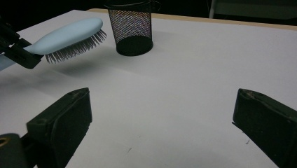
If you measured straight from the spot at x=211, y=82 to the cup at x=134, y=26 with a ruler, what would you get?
Around 16.5 centimetres, point to point.
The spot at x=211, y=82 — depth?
I'd estimate 23.8 centimetres.
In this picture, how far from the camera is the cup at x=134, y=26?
It's 27.6 centimetres away.
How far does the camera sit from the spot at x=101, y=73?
Around 28.0 centimetres.
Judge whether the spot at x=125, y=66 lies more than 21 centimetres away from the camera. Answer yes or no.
yes
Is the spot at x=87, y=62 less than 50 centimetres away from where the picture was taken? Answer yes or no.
yes
